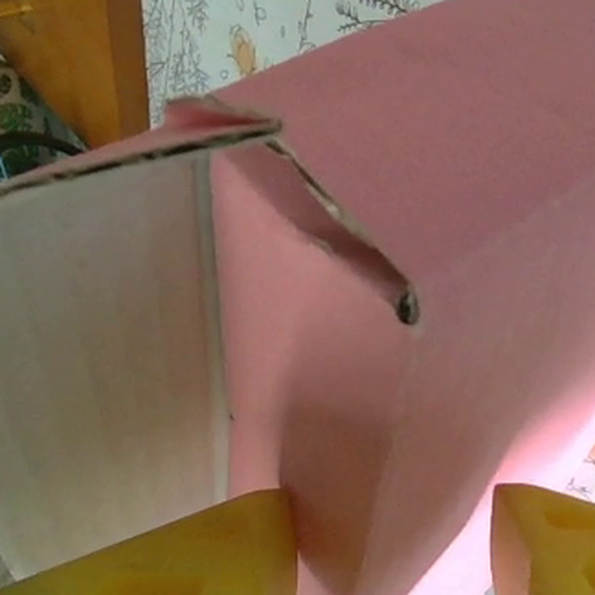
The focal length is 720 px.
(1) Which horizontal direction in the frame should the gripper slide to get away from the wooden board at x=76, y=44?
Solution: right
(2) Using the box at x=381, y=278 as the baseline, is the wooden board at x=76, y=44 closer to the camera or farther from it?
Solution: farther
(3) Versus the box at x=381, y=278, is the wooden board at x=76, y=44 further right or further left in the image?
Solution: left
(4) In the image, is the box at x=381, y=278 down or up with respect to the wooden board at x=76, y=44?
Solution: down
